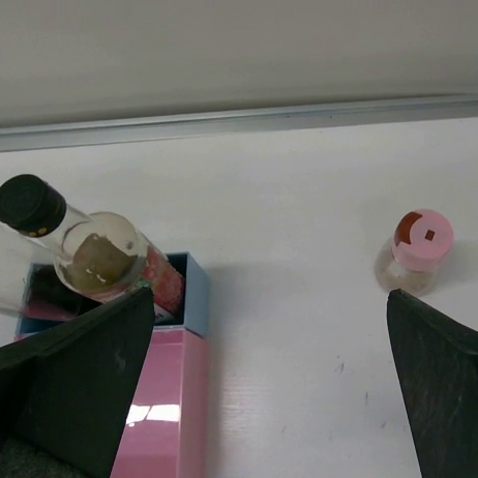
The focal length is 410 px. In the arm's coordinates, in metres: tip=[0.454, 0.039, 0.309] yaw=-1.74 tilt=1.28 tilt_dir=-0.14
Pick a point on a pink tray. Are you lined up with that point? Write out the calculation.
Pink tray: at (158, 462)
Going straight down, the gripper lands at: (310, 377)
Offset right in the image ~ -0.151 m
Offset up in the image ~ -0.081 m
Image right, in the arm's axes = (cos(yaw), sin(yaw)) = (cos(-1.74), sin(-1.74)) = (-0.168, -0.986)
Image up, in the arm's axes = (-sin(yaw), cos(yaw)) = (0.986, -0.168)
Move = offset right * image right + offset up * image up = -0.151 * (-0.168, -0.986) + (-0.081) * (0.986, -0.168) = (-0.054, 0.162) m
Target = tip + move = (0.454, 0.039) + (-0.054, 0.162) = (0.400, 0.201) m
Distance to move = sqrt((-0.054)**2 + 0.162**2) = 0.171 m
Lined up (within 0.02 m)? 0.171 >= 0.02, so no
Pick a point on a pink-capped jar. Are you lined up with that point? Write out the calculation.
Pink-capped jar: at (412, 256)
Going straight down, the gripper lands at: (310, 377)
Offset right in the image ~ 0.093 m
Offset up in the image ~ 0.088 m
Image right, in the arm's axes = (cos(yaw), sin(yaw)) = (cos(-1.74), sin(-1.74)) = (-0.168, -0.986)
Image up, in the arm's axes = (-sin(yaw), cos(yaw)) = (0.986, -0.168)
Move = offset right * image right + offset up * image up = 0.093 * (-0.168, -0.986) + 0.088 * (0.986, -0.168) = (0.071, -0.106) m
Target = tip + move = (0.454, 0.039) + (0.071, -0.106) = (0.525, -0.067) m
Distance to move = sqrt(0.071**2 + (-0.106)**2) = 0.128 m
Lined up (within 0.02 m)? 0.128 >= 0.02, so no
